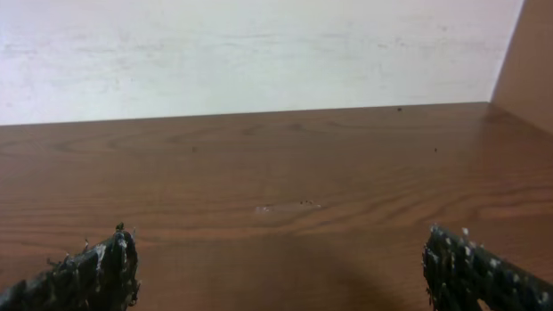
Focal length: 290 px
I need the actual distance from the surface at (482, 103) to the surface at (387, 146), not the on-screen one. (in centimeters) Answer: ~34.3cm.
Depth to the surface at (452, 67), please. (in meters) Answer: ~0.613m.
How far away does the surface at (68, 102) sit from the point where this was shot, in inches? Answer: ~22.4in.
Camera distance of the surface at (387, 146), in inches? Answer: ~19.3in.
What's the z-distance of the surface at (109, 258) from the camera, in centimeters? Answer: ~8.4cm.
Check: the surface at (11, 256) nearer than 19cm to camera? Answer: No.
